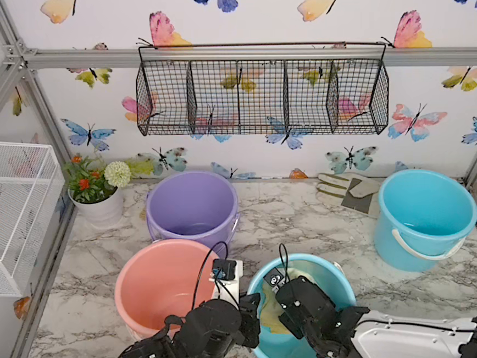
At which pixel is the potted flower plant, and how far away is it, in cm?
(94, 189), 102.0 cm
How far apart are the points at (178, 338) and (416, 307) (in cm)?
63.9
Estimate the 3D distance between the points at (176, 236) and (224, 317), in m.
0.37
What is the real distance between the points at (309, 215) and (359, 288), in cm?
25.5
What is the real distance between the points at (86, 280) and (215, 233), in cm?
37.4
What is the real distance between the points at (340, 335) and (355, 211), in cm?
57.4
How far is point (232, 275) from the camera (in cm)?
64.3
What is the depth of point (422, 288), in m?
1.01
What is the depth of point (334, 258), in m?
1.06
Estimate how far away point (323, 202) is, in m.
1.18
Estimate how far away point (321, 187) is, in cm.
120.8
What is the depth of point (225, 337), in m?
0.54
